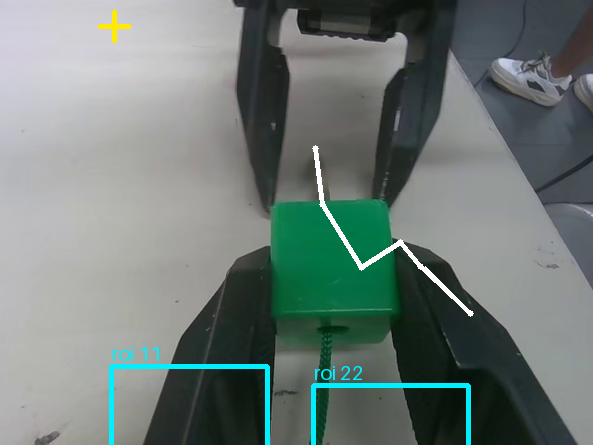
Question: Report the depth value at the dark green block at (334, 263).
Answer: 3.2 in

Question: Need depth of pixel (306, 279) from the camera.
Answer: 3.2 in

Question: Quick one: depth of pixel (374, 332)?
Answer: 3.4 in

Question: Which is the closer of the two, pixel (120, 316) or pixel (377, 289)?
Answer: Pixel (377, 289)

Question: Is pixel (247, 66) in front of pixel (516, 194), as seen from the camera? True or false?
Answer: True

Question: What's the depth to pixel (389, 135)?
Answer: 4.5 in

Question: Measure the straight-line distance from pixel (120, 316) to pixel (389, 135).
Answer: 3.8 in

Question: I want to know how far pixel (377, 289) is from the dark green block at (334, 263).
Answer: 0.4 in

